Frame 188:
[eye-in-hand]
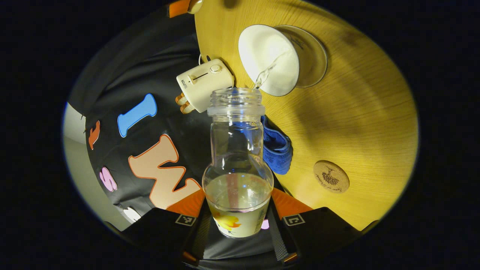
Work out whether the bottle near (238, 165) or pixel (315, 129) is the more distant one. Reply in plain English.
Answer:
Ranking the bottle near (238, 165) and pixel (315, 129) by depth, the farther comes out as pixel (315, 129).
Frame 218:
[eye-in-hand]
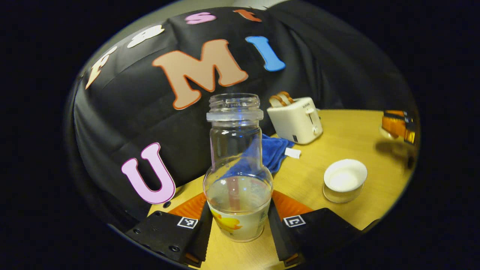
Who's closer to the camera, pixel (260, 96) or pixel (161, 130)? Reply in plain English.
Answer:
When pixel (260, 96) and pixel (161, 130) are compared by distance to the camera, the closer is pixel (161, 130).
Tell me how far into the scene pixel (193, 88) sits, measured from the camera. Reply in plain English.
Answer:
From the lens, pixel (193, 88) is about 46.4 cm away.
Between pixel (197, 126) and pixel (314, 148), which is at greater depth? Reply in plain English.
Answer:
For pixel (197, 126) versus pixel (314, 148), the deeper object is pixel (197, 126).
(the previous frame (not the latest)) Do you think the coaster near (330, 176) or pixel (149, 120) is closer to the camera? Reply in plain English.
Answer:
Of the coaster near (330, 176) and pixel (149, 120), nearest the camera position is the coaster near (330, 176).
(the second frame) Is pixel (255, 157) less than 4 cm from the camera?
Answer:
No.
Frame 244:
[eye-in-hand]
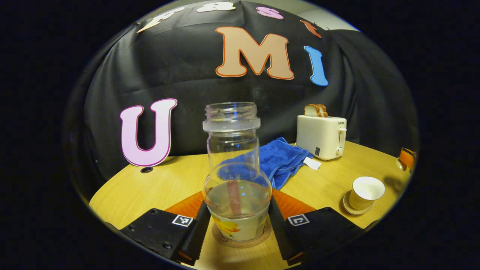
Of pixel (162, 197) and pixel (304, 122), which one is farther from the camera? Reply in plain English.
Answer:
From the camera's viewpoint, the farther of pixel (304, 122) and pixel (162, 197) is pixel (304, 122).
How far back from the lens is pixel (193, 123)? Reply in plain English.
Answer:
From where the picture was taken, pixel (193, 123) is about 50.6 cm away.
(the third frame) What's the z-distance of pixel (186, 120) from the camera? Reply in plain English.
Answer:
The scene depth at pixel (186, 120) is 49.2 cm.
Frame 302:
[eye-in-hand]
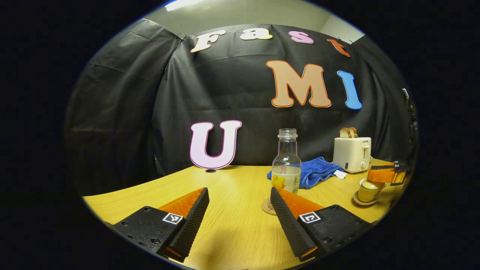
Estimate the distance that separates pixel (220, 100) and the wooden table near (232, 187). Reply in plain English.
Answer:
A string stretched from pixel (220, 100) to the wooden table near (232, 187) would measure 56.3 cm.
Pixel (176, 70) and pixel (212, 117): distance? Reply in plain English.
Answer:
The distance from pixel (176, 70) to pixel (212, 117) is 54.2 cm.
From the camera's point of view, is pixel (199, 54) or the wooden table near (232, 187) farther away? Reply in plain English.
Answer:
Between the wooden table near (232, 187) and pixel (199, 54), the more distant from the lens is pixel (199, 54).
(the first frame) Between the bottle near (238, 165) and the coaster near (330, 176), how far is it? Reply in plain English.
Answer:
The actual distance between the coaster near (330, 176) and the bottle near (238, 165) is close to 27.2 cm.
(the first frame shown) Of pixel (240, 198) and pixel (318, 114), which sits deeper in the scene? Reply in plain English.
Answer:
Looking at pixel (240, 198) and pixel (318, 114), the one further back is pixel (318, 114).
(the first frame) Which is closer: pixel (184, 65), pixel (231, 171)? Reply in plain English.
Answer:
Checking pixel (184, 65) against pixel (231, 171), the one with less depth is pixel (231, 171).
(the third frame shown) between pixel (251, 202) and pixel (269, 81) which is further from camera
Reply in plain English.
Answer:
Checking pixel (251, 202) against pixel (269, 81), the farther from the camera turns out to be pixel (269, 81).
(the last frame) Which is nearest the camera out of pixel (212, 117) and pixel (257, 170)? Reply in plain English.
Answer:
Between pixel (212, 117) and pixel (257, 170), the lens is nearest to pixel (257, 170).
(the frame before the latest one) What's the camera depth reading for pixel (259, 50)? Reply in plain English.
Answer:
Judging by eye, pixel (259, 50) is 41.3 cm from the camera.
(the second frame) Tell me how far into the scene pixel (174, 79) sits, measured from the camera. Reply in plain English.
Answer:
The depth of pixel (174, 79) is 40.6 cm.
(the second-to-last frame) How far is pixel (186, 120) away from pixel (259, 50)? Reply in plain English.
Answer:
A string stretched from pixel (186, 120) to pixel (259, 50) would measure 49.7 cm.
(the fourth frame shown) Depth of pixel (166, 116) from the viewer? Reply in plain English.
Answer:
The estimated depth of pixel (166, 116) from the camera is 66.2 cm.
